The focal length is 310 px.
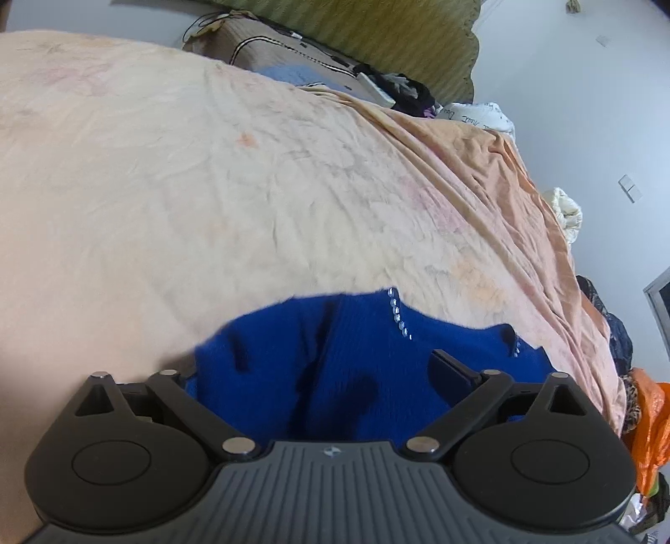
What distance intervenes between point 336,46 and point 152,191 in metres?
1.323

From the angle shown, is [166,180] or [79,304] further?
[166,180]

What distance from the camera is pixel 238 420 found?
116 mm

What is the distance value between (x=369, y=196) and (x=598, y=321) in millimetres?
655

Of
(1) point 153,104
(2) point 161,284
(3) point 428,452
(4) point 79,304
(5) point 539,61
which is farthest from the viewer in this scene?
(5) point 539,61

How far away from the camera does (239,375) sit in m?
0.134

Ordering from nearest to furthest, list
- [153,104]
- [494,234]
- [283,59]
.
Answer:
[153,104] < [494,234] < [283,59]

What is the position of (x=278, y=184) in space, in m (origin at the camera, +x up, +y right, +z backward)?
(0.077, -0.043, -0.247)

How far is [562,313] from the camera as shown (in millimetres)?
483

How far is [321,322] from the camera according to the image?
181 mm

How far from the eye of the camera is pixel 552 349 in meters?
0.396

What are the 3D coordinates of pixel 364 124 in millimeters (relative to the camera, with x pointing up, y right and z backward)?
(246, 54, -458)

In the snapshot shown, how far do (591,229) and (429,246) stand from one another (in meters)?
1.885

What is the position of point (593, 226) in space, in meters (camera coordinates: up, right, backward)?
(0.322, 1.626, -1.420)

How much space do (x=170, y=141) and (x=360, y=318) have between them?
0.192m

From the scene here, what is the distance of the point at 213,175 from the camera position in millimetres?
210

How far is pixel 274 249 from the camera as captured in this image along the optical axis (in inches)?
8.03

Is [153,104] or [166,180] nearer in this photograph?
[166,180]

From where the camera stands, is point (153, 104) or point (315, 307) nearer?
point (315, 307)

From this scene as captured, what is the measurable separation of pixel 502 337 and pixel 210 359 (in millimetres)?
308

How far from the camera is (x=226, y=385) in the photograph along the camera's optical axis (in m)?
0.124

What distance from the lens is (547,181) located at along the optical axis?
1.608m

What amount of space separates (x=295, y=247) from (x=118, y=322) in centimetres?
12.7
